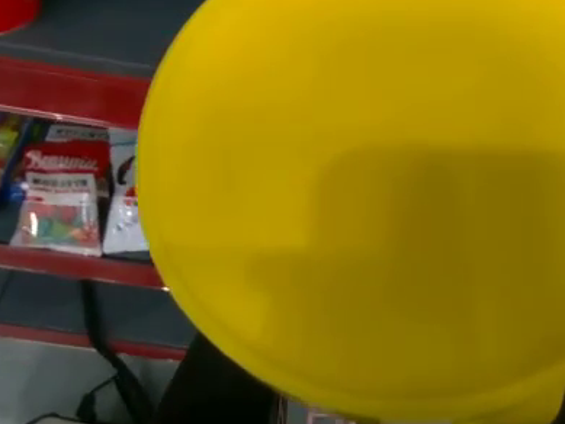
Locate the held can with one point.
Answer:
(401, 208)

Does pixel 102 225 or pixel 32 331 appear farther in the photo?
pixel 32 331

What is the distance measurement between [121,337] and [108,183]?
0.472 metres

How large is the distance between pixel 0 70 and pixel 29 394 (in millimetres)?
975

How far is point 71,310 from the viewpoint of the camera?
1.099 metres

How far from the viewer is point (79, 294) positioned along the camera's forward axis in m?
1.110

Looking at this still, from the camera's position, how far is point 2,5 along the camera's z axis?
329mm

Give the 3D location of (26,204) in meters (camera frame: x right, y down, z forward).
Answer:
(-0.367, -0.011, 0.731)

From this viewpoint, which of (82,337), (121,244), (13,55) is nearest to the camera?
(13,55)

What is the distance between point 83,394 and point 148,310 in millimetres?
233

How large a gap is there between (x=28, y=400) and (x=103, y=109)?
98.9cm

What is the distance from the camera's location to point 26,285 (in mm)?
1120

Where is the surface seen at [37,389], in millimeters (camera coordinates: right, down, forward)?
(-537, 394, 1104)

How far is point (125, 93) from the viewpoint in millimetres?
341

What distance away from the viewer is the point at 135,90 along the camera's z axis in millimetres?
338

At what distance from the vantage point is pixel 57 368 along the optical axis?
1.116 m

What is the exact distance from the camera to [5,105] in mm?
363

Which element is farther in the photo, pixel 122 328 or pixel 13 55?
pixel 122 328
